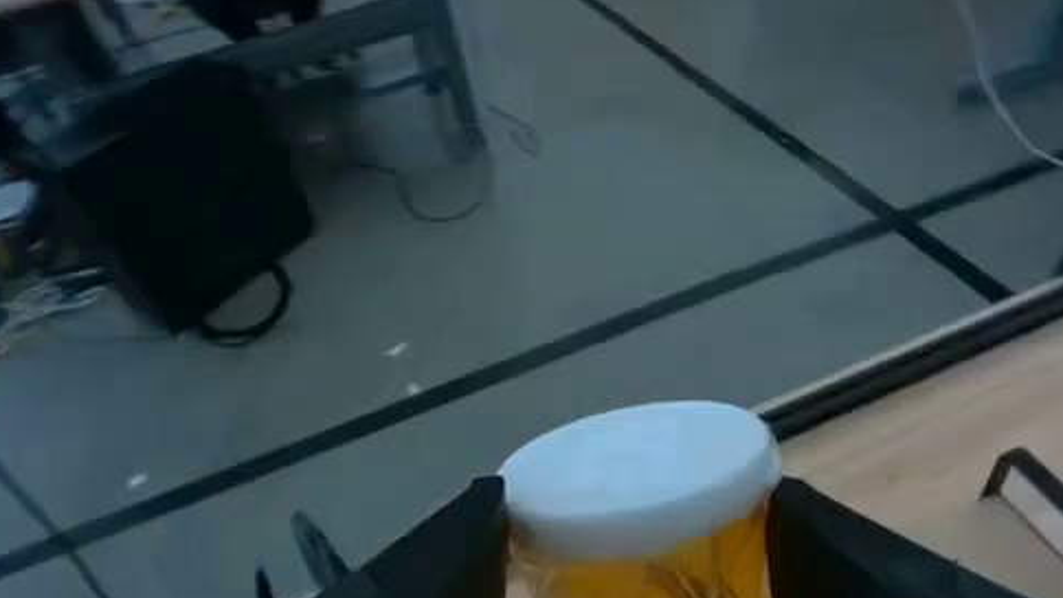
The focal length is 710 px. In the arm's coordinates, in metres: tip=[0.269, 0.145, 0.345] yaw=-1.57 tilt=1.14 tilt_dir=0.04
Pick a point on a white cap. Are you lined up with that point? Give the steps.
White cap: at (642, 475)
Spot straight below the gripper: (641, 517)
Error right in the picture: about 0.000 m
Error up in the picture: about 0.000 m
Picture right, in the arm's axes = (cos(yaw), sin(yaw)) = (cos(-1.57), sin(-1.57)) = (0.001, -1.000)
Picture up, in the arm's axes = (-sin(yaw), cos(yaw)) = (1.000, 0.001)
Move = error right * picture right + error up * picture up = 0.000 * (0.001, -1.000) + 0.000 * (1.000, 0.001) = (0.000, 0.000) m
Target = tip + move = (0.269, 0.145) + (0.000, 0.000) = (0.269, 0.145) m
Length of the move = sqrt(0.000^2 + 0.000^2) = 0.000 m
Lined up (within 0.02 m)? 0.000 < 0.02, so yes
